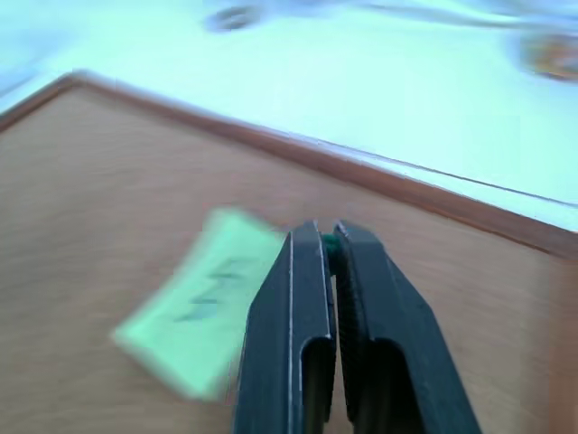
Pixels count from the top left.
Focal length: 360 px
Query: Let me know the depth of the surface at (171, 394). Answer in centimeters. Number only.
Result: 14.6
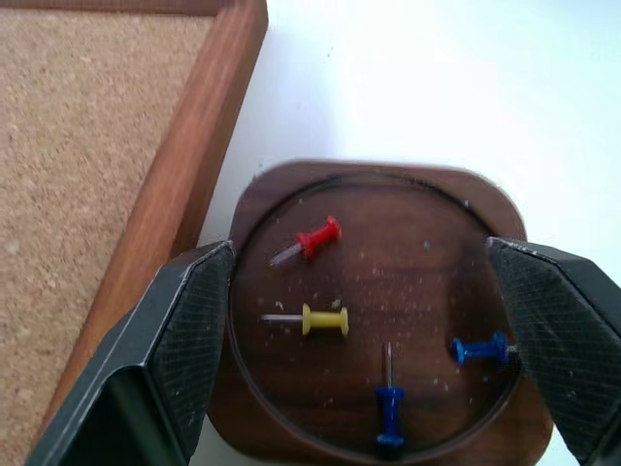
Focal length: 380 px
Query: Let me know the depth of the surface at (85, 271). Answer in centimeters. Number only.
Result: 11.8
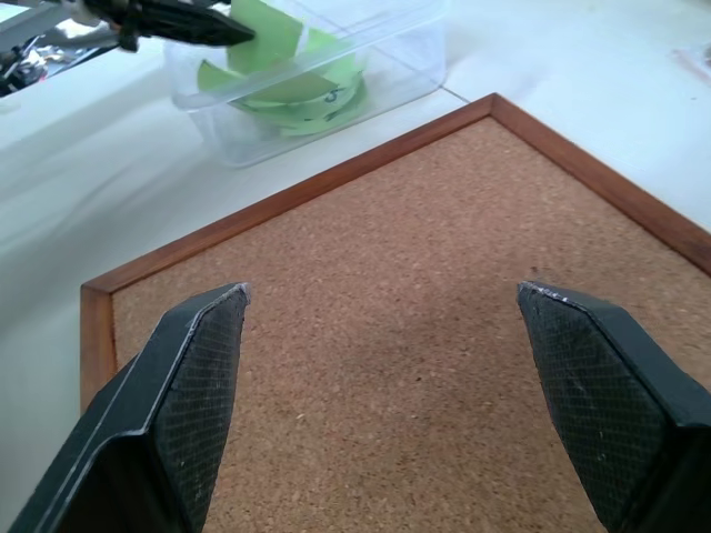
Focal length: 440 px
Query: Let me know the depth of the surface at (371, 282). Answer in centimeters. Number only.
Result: 22.7
